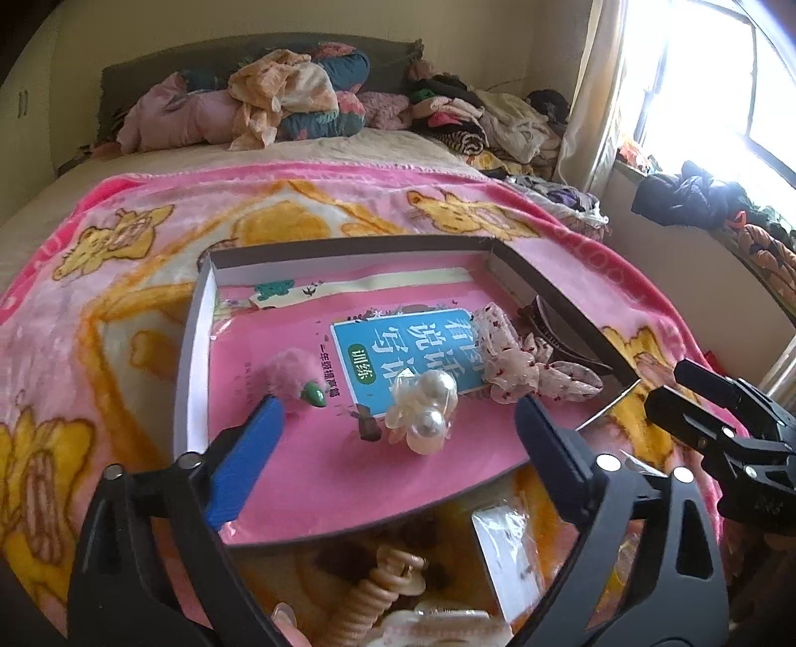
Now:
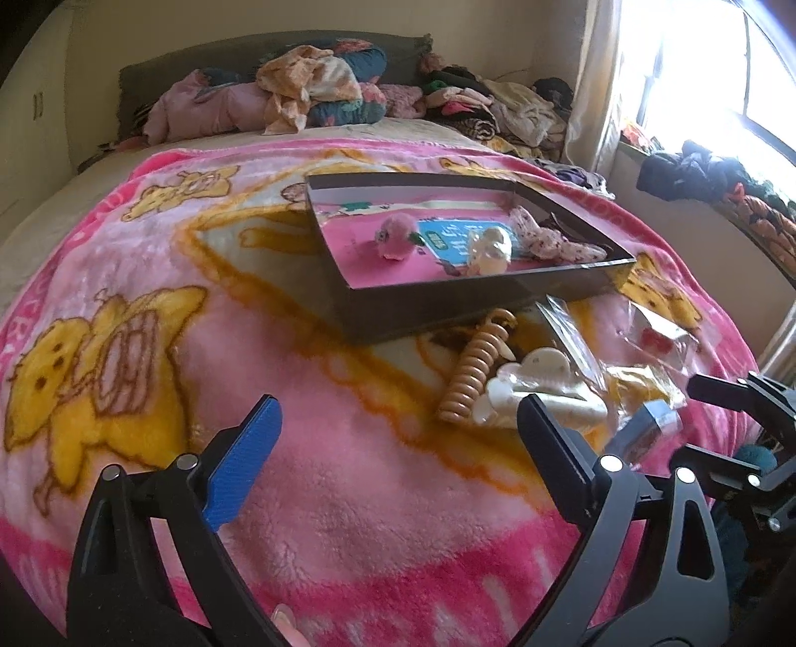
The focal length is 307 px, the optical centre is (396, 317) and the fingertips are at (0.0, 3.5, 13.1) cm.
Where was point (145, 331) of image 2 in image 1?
[46, 479]
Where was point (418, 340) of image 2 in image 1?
[299, 562]
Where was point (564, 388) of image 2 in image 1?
[474, 638]
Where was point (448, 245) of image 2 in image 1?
[377, 372]
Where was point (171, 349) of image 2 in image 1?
[66, 514]
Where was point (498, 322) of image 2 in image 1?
[399, 569]
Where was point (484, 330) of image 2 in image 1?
[375, 580]
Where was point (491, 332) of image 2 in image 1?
[384, 585]
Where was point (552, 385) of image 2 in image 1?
[459, 636]
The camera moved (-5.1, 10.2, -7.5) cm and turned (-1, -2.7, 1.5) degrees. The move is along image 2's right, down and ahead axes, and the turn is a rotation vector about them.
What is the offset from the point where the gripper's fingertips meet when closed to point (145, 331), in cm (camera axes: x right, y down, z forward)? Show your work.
Same point in image 1: (46, 479)
Lens distortion: too large to triangulate
Depth ~ 15.9 cm
Right of the camera ~ -17.4 cm
Down from the camera ~ 1.0 cm
Offset = (right, down, depth) - fingertips = (-17.4, 1.0, 15.9) - (0.0, 3.5, 13.1) = (-17.4, -2.5, 2.8) cm
Is that point where the fingertips would close? no
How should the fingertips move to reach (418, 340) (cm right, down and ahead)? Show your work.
Same point in image 1: (299, 562)
Lens distortion: too large to triangulate
Depth ~ 18.5 cm
Right of the camera = (x - centre x) * depth / focal length = (418 - 396) * 18.5 / 307 = 1.3 cm
Down from the camera = (y - centre y) * depth / focal length = (340 - 317) * 18.5 / 307 = 1.4 cm
Offset = (right, down, depth) - fingertips = (1.3, 1.4, 18.5) - (0.0, 3.5, 13.1) = (1.3, -2.1, 5.4) cm
Is that point where the fingertips would close? no
